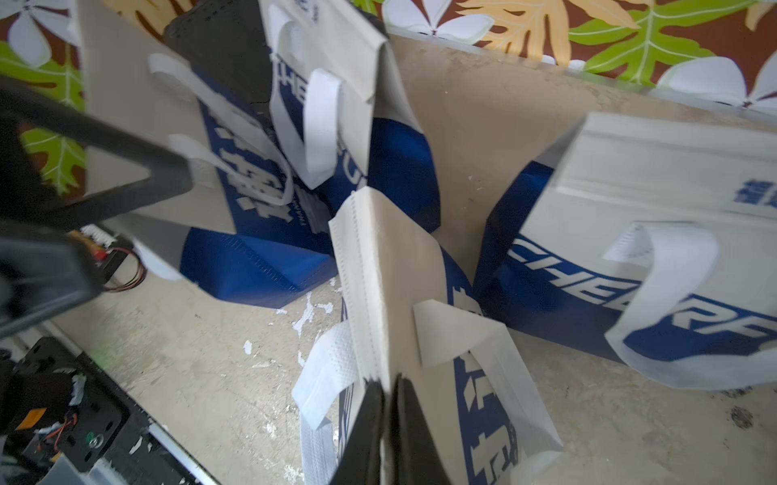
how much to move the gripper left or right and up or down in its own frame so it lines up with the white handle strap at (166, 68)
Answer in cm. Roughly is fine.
Left by 18 cm / up by 11 cm.
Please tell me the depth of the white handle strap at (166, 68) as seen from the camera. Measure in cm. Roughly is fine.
22 cm.
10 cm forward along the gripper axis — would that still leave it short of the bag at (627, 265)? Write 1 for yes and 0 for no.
0
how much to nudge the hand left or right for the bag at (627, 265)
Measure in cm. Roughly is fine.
Right by 14 cm.
